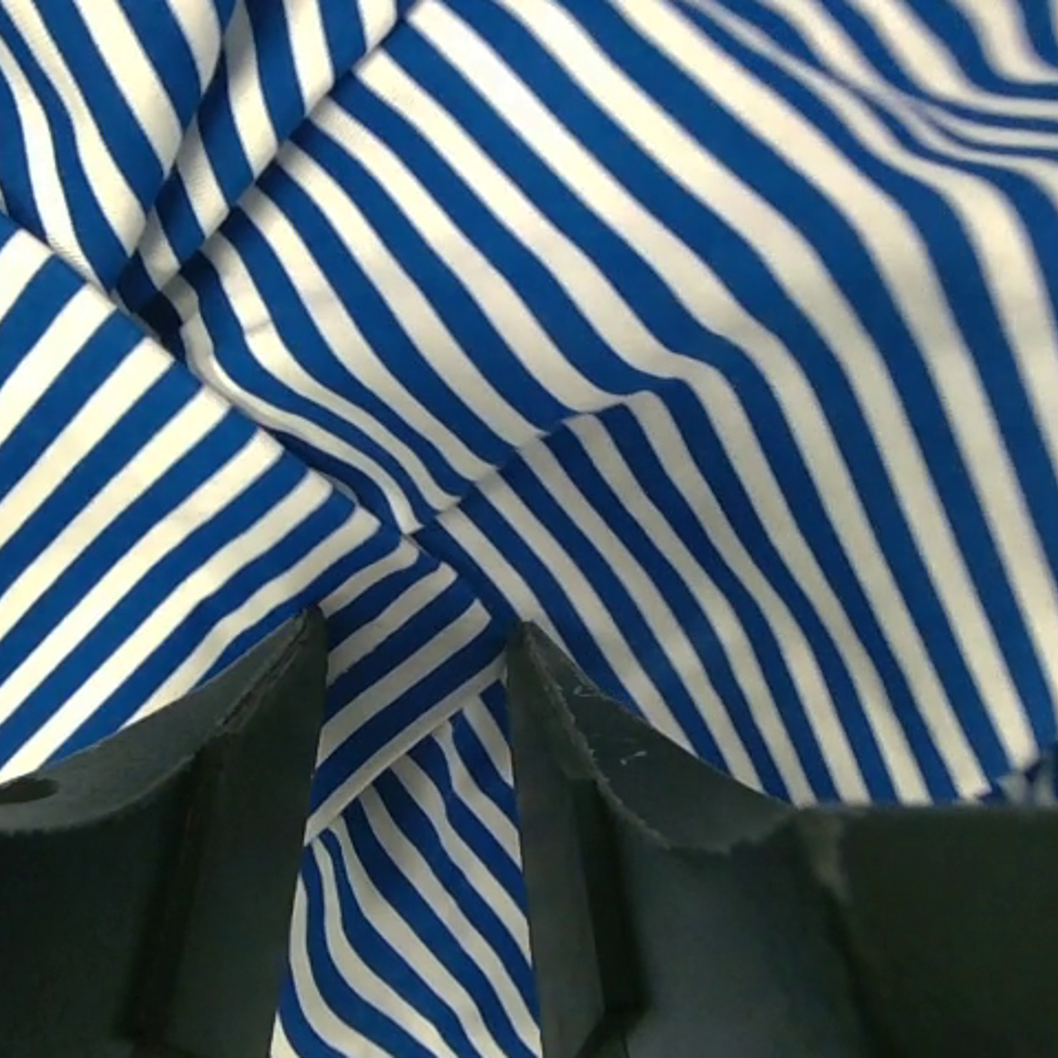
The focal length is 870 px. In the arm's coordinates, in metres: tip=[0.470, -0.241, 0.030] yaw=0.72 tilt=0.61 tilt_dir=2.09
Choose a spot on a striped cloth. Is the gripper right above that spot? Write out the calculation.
Striped cloth: pixel (704, 336)
Spot straight below the gripper: (413, 631)
Error right in the picture ~ 0.044 m
Error up in the picture ~ 0.052 m
Picture right, in the arm's axes = (cos(yaw), sin(yaw)) = (cos(0.72), sin(0.72)) = (0.752, 0.659)
Picture up, in the arm's axes = (-sin(yaw), cos(yaw)) = (-0.659, 0.752)
Move = error right * picture right + error up * picture up = 0.044 * (0.752, 0.659) + 0.052 * (-0.659, 0.752) = (-0.001, 0.068) m
Goal = tip + move = (0.470, -0.241) + (-0.001, 0.068) = (0.469, -0.173) m
Distance to move = sqrt((-0.001)**2 + 0.068**2) = 0.068 m
Lined up (within 0.02 m)? 0.068 >= 0.02, so no
